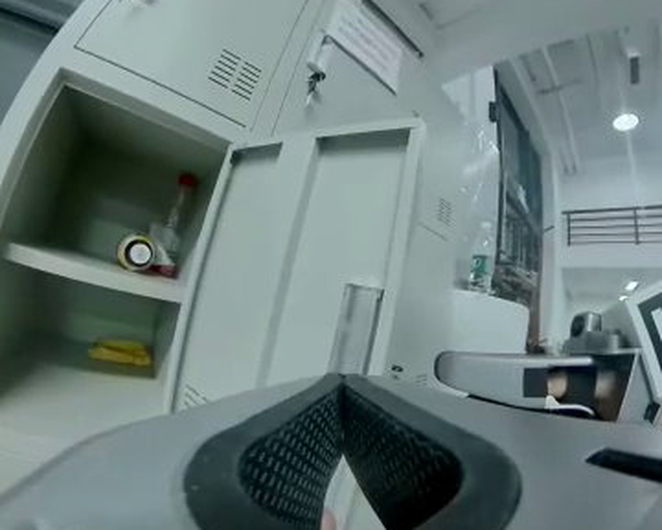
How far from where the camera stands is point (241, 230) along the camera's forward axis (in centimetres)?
31.4

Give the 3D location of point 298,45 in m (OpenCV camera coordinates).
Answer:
(-0.058, -0.379, 0.394)

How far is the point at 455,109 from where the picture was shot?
74.5 cm

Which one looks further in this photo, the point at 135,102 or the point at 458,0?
the point at 458,0

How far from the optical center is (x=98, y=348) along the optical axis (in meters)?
0.485

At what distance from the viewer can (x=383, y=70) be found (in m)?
0.528

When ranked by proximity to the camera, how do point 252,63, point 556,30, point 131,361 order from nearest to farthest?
1. point 252,63
2. point 131,361
3. point 556,30

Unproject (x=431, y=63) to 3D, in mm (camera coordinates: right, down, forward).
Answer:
(621, -1239, 1397)

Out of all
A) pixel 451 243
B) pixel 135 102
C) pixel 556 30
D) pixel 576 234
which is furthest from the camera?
pixel 576 234

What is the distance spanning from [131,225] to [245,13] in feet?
1.643

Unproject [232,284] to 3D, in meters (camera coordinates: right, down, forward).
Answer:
(-0.110, 0.023, 0.303)

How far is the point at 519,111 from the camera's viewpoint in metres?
3.790

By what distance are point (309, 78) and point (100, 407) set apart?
0.630 meters

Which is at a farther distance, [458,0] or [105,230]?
[458,0]

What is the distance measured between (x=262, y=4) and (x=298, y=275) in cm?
45.7

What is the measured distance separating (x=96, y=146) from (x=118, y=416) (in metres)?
0.553

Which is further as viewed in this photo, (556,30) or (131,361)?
(556,30)

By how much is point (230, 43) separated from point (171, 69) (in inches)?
4.06

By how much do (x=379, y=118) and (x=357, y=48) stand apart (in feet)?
0.524

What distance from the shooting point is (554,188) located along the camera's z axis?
4.483m

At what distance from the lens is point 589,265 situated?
4.119 meters

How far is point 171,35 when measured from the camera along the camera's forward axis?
27.3 centimetres

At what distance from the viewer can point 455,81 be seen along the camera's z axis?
171.4 centimetres
